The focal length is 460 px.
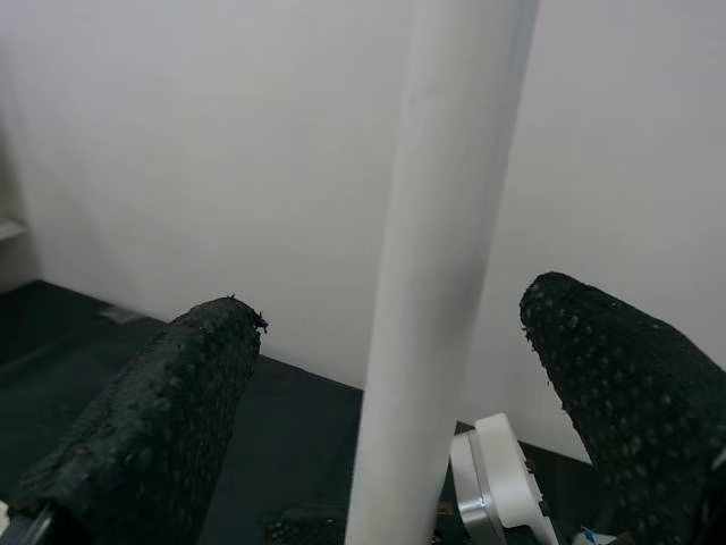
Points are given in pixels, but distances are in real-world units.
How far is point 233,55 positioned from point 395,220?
18.81 inches

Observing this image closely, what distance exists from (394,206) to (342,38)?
1.336 feet

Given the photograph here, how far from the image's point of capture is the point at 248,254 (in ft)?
1.92

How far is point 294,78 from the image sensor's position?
47.5 cm

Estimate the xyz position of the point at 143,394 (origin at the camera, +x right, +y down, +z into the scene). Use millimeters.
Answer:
(-31, 17, 62)

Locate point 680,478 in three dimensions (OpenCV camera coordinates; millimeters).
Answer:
(42, 28, 62)

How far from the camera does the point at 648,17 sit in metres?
0.35

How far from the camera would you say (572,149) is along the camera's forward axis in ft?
1.34

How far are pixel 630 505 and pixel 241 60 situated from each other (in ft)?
1.71

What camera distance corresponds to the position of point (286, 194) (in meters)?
0.54

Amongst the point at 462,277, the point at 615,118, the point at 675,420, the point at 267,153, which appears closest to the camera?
the point at 675,420

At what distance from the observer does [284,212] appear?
0.55 m

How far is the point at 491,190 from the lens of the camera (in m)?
0.08

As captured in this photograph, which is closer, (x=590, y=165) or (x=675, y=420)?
(x=675, y=420)

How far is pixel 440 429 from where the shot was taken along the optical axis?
9.9 cm

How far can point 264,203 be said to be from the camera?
55.1 centimetres

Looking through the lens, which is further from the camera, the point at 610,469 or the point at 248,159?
the point at 248,159

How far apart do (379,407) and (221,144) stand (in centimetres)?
50.5

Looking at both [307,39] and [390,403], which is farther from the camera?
[307,39]

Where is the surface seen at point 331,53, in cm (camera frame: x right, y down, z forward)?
(-3.7, -21.0, 44.8)

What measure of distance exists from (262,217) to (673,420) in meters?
0.53

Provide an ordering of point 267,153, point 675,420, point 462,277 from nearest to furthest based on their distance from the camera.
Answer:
point 675,420 < point 462,277 < point 267,153

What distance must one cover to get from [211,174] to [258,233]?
0.296ft
